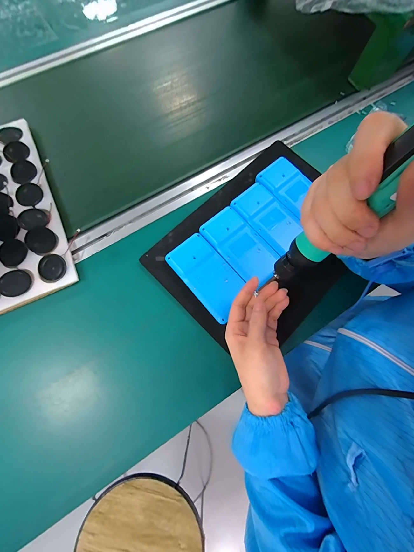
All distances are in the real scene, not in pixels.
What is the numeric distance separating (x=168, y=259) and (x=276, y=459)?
0.276 m

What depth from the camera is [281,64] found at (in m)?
0.546

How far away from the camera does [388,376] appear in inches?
8.74

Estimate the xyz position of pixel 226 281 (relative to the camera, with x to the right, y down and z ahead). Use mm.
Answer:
(30, 8, 348)

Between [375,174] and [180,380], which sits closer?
[375,174]

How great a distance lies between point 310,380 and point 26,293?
471mm

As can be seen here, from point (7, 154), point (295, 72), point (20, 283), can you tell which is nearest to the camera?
point (20, 283)

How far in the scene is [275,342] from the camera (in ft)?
0.982

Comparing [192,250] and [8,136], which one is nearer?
[192,250]

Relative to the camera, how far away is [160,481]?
558 mm

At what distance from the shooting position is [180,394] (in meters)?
0.348

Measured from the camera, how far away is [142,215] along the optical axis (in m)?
0.416

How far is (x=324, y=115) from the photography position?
48.5cm

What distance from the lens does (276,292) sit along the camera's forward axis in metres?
0.286

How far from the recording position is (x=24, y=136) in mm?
436

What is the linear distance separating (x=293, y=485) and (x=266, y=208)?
0.363 metres

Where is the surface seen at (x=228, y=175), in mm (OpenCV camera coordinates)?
(40, -189, 430)

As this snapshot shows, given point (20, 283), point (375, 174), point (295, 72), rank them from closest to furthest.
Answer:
point (375, 174) < point (20, 283) < point (295, 72)

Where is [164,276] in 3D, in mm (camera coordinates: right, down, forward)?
(-67, 1, 361)

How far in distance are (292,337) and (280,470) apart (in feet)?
0.631

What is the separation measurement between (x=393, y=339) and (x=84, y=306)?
0.412 metres

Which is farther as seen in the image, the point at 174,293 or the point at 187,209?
the point at 187,209

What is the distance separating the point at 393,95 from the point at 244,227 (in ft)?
1.561
